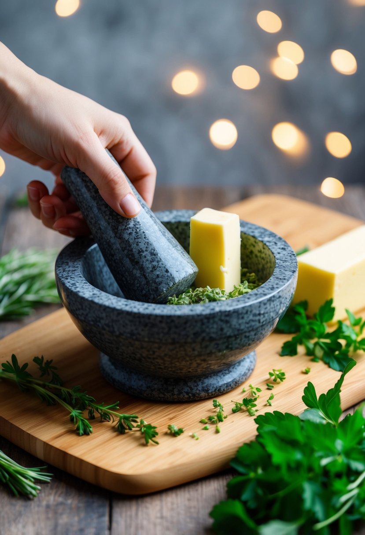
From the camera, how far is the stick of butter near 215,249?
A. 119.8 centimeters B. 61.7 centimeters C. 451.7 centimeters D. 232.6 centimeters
B.

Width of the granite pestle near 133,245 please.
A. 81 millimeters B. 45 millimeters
B.

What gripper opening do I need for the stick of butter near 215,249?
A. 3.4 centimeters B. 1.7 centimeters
A.

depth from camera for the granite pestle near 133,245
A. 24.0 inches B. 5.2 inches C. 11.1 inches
A.

